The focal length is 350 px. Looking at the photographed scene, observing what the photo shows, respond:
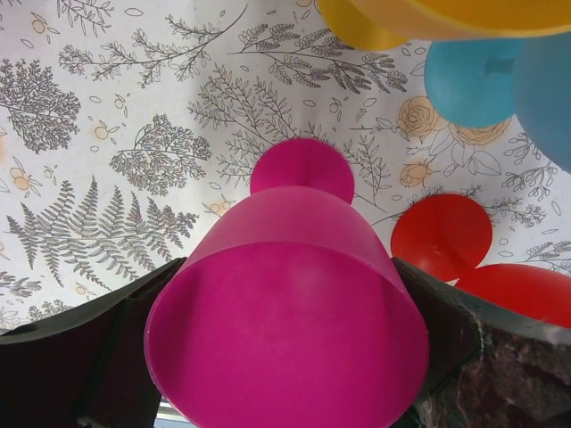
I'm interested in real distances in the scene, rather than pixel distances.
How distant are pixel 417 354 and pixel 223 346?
7.1cm

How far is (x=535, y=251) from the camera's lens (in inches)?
10.38

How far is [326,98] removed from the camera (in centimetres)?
22.9

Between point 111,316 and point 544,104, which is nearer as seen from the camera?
point 111,316

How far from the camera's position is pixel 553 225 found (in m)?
0.254

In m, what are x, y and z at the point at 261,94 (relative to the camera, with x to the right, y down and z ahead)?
(-0.018, -0.082, 0.229)

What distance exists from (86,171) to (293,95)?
0.532 ft

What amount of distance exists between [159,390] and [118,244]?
0.659ft

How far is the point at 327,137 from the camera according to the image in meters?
0.238

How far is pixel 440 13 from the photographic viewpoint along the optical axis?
0.215 feet

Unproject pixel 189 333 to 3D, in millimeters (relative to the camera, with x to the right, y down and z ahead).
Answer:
(-36, 42, 126)

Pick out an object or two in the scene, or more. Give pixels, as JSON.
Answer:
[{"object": "pink wine glass", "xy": [285, 312]}]

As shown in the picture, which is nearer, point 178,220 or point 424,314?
point 424,314

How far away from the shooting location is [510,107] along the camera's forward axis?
222 millimetres

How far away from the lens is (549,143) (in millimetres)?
116

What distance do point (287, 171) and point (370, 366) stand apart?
5.95 inches

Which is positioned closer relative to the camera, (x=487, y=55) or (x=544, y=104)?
(x=544, y=104)

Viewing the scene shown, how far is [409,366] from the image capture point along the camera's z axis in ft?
0.363
